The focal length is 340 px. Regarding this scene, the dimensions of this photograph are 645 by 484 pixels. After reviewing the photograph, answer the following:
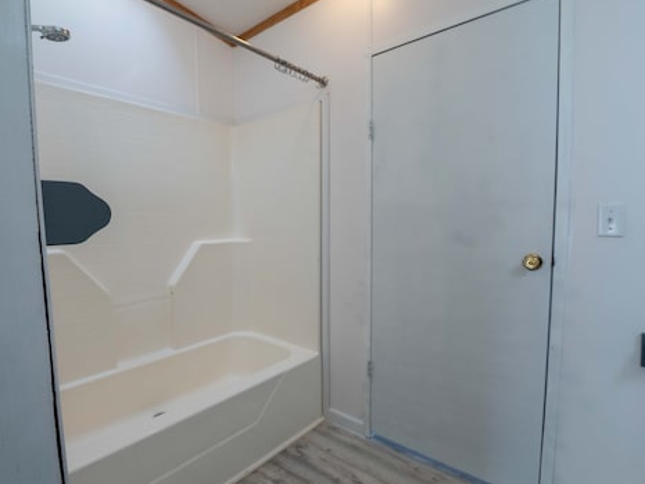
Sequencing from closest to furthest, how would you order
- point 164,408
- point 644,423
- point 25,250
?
point 25,250 → point 644,423 → point 164,408

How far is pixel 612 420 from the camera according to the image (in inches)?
46.8

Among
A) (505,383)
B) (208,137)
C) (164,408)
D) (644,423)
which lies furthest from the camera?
(208,137)

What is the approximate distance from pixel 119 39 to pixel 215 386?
7.20 feet

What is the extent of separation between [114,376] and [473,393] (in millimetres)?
1867

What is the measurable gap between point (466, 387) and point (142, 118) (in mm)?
2283

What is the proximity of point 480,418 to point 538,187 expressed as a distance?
104cm

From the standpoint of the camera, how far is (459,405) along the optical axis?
1551 millimetres

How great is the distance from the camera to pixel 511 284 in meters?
1.39

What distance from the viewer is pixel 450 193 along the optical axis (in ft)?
5.08

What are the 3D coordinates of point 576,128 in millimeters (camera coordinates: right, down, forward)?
(946, -421, 1239)

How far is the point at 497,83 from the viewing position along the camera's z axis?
1404mm

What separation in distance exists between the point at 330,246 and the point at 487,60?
1.19 m

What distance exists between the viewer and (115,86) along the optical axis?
197 centimetres

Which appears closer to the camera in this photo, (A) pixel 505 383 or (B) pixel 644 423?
(B) pixel 644 423

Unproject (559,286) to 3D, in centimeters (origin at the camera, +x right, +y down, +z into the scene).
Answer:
(92, 17, 128)

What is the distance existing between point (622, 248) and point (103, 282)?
2401mm

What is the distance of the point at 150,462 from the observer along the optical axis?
1290 millimetres

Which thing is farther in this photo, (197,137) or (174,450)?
(197,137)

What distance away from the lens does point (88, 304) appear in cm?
183

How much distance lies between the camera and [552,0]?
1.27 meters

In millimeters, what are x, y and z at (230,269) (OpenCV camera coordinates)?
(-670, 209, 2512)

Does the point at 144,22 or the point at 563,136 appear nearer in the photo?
the point at 563,136
